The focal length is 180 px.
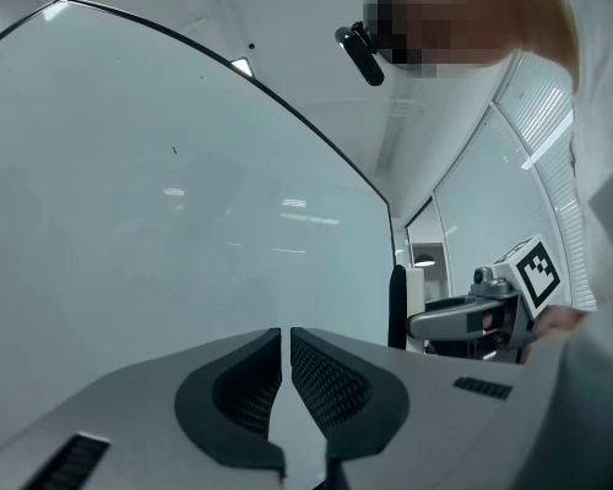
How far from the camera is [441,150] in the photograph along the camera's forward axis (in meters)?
1.45

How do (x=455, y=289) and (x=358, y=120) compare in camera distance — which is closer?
(x=455, y=289)

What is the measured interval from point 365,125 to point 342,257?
8.110 ft

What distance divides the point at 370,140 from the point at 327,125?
0.67m

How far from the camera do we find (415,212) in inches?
88.01

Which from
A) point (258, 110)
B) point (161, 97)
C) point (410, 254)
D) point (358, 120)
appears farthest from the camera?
point (410, 254)

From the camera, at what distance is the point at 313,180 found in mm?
391

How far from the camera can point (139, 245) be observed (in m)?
0.14

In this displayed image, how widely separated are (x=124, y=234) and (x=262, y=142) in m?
0.26

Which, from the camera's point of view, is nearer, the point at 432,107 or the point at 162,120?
the point at 162,120

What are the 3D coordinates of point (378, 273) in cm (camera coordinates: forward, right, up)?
(57.3, 22.8, -9.1)

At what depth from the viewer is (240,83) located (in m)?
0.28

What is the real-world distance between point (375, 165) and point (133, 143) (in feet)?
10.87

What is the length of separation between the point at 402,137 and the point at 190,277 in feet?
9.88

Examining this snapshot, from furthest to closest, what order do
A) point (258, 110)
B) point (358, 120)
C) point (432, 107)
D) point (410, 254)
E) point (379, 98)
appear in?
point (410, 254) > point (358, 120) > point (379, 98) > point (432, 107) > point (258, 110)

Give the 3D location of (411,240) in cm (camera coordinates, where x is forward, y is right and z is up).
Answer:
(259.5, 155.4, 6.1)

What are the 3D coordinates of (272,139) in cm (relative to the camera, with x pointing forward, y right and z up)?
(31.9, -6.1, 20.3)

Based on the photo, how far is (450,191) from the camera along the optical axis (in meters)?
1.45

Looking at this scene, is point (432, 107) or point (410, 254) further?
point (410, 254)

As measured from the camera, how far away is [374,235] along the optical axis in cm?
59.9

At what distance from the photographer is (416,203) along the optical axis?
2.17 meters

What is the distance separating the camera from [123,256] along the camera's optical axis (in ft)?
0.43

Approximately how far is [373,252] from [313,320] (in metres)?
0.33
